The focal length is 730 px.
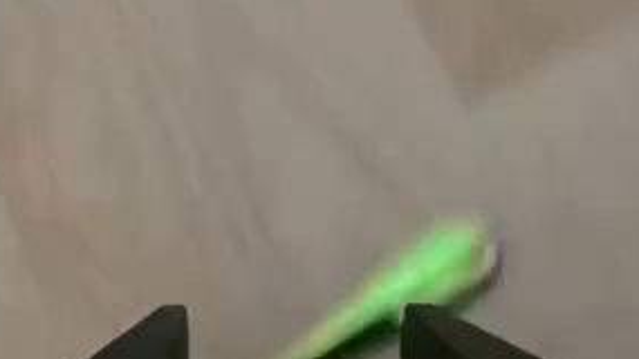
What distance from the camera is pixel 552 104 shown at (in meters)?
0.145

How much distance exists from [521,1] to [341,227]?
2.26 inches

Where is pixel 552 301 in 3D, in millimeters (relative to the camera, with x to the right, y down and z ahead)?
(41, 22, 136)

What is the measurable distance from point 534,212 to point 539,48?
0.107ft

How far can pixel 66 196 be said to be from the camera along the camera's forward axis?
0.480 feet

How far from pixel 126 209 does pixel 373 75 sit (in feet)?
0.187

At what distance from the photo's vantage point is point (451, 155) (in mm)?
144

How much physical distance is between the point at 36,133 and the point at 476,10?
0.310 feet

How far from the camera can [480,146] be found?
5.65 inches

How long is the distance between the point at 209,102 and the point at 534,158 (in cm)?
6.4

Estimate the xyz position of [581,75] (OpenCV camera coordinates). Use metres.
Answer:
(0.049, -0.020, 0.146)

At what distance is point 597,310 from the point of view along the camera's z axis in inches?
5.31

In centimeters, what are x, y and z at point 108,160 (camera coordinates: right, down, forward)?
(-4.4, -0.4, 14.8)

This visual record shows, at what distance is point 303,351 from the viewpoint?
136 millimetres

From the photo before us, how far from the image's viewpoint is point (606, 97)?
144mm

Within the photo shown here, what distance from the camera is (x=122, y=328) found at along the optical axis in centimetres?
13.9

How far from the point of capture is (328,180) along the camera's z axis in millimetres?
144

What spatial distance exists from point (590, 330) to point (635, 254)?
1.6 cm
